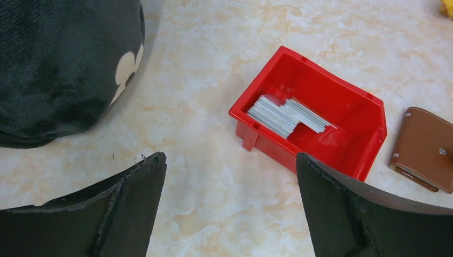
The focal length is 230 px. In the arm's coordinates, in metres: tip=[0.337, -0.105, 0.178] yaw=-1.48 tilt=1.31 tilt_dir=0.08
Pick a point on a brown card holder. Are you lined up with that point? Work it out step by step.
Brown card holder: at (422, 153)
Spot straight below the gripper: (225, 197)
Gap right in the picture ≈ 0.269 m
Gap up in the picture ≈ 0.056 m
Picture right, in the arm's axes = (cos(yaw), sin(yaw)) = (cos(-1.48), sin(-1.48)) = (0.091, -0.996)
Picture up, in the arm's axes = (-sin(yaw), cos(yaw)) = (0.996, 0.091)
Move = gap right × picture right + gap up × picture up = 0.269 × (0.091, -0.996) + 0.056 × (0.996, 0.091) = (0.080, -0.263) m
New position = tip + move = (0.337, -0.105) + (0.080, -0.263) = (0.417, -0.368) m
Distance to move = √(0.080² + (-0.263)²) = 0.275 m
Lined up (within 0.02 m)? 0.275 ≥ 0.02, so no
